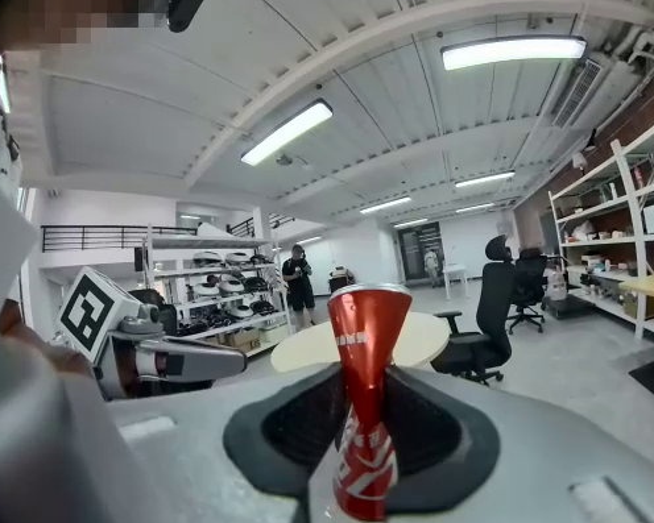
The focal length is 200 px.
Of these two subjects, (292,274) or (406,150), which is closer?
(406,150)

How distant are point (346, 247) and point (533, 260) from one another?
13.654 ft

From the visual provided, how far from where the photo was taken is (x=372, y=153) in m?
2.69

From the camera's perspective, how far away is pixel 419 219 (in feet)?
15.61

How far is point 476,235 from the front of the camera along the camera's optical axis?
423.8 cm

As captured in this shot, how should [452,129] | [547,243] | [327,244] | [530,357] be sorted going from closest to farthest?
[530,357]
[452,129]
[547,243]
[327,244]

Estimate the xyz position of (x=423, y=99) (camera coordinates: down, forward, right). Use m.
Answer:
(-1.743, 1.605, 0.940)

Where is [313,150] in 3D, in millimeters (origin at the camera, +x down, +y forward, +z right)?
(-1489, 2531, -225)

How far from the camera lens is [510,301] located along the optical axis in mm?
799

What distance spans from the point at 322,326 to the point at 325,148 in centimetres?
226.5

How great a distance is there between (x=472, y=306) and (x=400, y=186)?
2.90 meters

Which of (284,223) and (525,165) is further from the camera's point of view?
(284,223)

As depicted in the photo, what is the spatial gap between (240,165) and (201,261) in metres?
1.38

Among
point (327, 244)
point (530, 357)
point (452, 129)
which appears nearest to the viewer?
point (530, 357)

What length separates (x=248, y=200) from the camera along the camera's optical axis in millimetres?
3449

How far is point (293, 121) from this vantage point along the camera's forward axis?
152.5cm

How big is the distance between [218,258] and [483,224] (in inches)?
225.38

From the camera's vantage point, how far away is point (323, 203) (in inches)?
174.89

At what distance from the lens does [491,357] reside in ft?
2.74

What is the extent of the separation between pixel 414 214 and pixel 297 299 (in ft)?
11.92

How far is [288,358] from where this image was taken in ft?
2.86

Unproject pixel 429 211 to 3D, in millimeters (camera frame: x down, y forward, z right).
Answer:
(-1328, 4612, 2596)

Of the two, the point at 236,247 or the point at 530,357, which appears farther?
the point at 236,247
